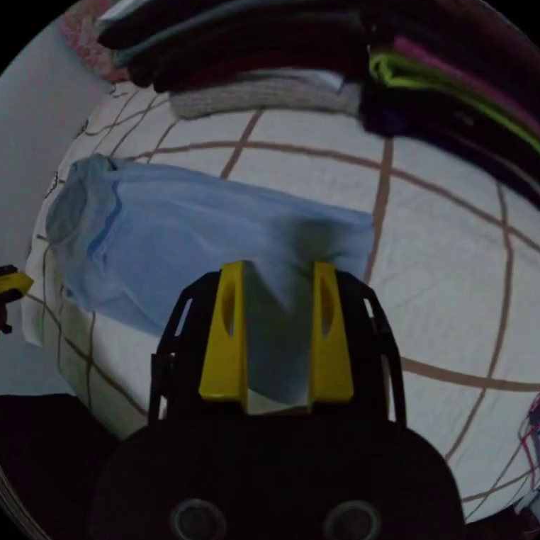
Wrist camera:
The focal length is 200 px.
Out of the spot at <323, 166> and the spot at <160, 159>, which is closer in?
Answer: the spot at <323, 166>
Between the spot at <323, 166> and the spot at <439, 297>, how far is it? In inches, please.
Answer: around 8.9in
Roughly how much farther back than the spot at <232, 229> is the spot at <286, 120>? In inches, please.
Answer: around 1.6in
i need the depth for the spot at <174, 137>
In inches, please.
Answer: around 13.9in
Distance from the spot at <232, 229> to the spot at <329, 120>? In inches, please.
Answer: around 9.6in
